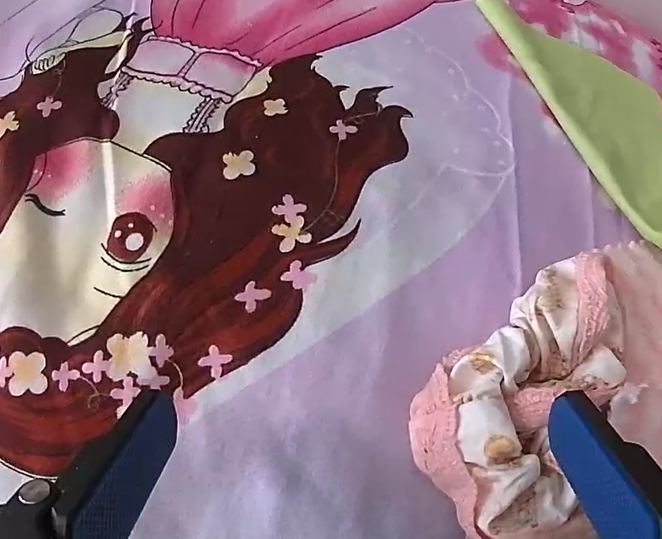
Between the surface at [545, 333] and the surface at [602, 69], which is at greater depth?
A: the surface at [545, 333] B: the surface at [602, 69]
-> B: the surface at [602, 69]
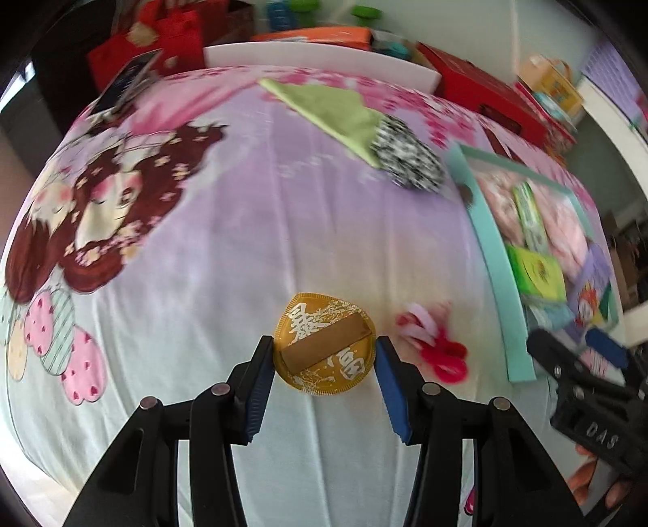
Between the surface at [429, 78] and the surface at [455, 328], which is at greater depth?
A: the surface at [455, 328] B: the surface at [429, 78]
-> B: the surface at [429, 78]
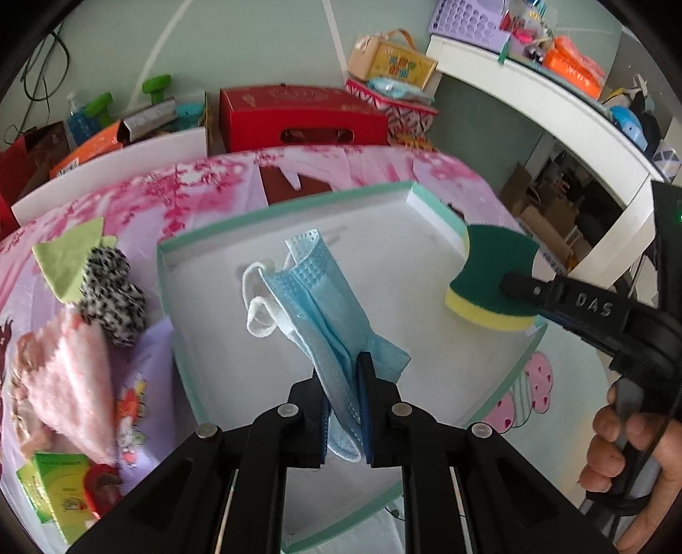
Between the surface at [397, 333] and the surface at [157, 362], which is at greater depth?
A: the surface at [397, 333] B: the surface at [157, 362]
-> A: the surface at [397, 333]
